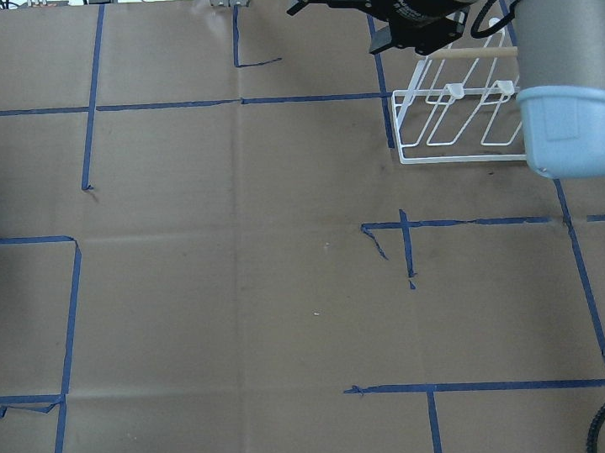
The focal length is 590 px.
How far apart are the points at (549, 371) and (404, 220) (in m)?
0.278
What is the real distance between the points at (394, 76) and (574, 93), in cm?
73.5
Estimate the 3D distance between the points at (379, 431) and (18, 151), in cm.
69.9
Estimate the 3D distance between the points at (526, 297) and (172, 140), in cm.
57.8
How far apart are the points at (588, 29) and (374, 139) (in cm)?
66.2
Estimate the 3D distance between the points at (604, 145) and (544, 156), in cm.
2.9
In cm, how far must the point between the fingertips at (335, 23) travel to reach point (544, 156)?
30.2
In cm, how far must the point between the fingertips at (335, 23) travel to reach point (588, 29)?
30.2
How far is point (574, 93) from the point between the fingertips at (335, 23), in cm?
30.6
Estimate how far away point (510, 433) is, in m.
0.747
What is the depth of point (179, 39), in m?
1.044
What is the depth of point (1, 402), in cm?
79.9
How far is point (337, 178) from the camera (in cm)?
91.2
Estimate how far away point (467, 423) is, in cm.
75.3
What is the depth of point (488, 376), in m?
0.777
